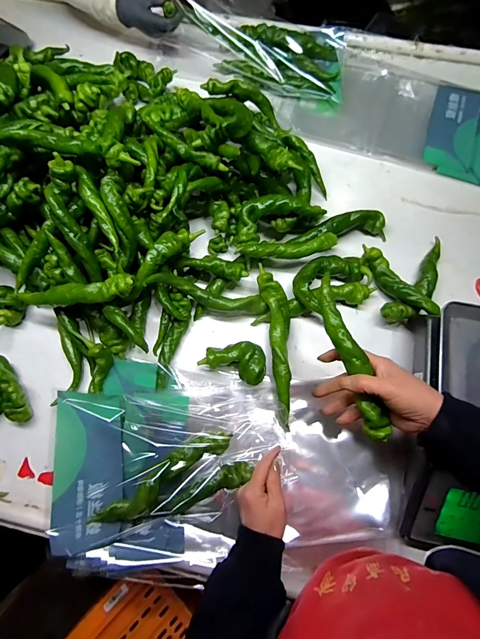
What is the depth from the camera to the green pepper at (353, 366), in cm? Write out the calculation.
Edge pixels: (323, 276), (387, 440)
Physical span parallel to the image plane ~ 22.9 cm
Span in the image = sqrt((387 - 323)**2 + (440 - 276)**2) = 176 px
Focal length ~ 320 px
Distance = focal length * physical span / span in the image = 320 * 22.9 / 176 = 41.6 cm
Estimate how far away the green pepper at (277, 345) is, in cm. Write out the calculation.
Edge pixels: (260, 265), (288, 426)
Physical span parallel to the image plane ~ 27.8 cm
Span in the image = sqrt((288 - 260)**2 + (426 - 265)**2) = 163 px
Distance = focal length * physical span / span in the image = 320 * 27.8 / 163 = 54.6 cm
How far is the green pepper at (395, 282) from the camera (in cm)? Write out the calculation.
Edge pixels: (364, 246), (437, 316)
Physical span parallel to the image plane ~ 18.6 cm
Span in the image = sqrt((437 - 364)**2 + (316 - 246)**2) = 101 px
Distance = focal length * physical span / span in the image = 320 * 18.6 / 101 = 58.9 cm
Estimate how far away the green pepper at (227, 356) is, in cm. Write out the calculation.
Edge pixels: (206, 349), (266, 372)
Physical span parallel to the image plane ~ 11.2 cm
Span in the image = sqrt((266 - 206)**2 + (372 - 349)**2) = 64 px
Distance = focal length * physical span / span in the image = 320 * 11.2 / 64 = 56.0 cm
